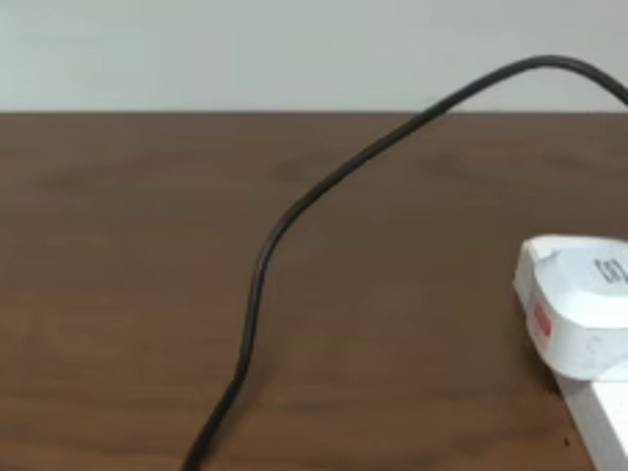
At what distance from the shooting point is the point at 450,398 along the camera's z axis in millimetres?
373

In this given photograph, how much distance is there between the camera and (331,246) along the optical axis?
0.470 m

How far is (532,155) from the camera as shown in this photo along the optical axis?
0.572 meters

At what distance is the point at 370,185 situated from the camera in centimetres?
53.0

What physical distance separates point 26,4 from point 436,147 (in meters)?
0.282

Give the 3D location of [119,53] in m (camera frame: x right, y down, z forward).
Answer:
(-0.132, -0.123, 0.595)

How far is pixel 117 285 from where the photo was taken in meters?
0.432

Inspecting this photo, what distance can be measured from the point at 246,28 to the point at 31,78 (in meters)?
0.152

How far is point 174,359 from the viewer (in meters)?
0.385

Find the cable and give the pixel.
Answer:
[218, 425]

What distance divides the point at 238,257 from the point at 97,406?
0.421ft

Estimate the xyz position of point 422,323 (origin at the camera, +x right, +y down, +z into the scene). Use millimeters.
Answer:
(47, 40, 416)

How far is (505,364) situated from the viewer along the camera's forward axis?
393 millimetres

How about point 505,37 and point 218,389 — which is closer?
point 218,389

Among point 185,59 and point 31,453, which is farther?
point 185,59

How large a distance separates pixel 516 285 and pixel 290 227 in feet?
0.419

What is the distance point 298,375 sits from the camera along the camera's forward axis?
380mm
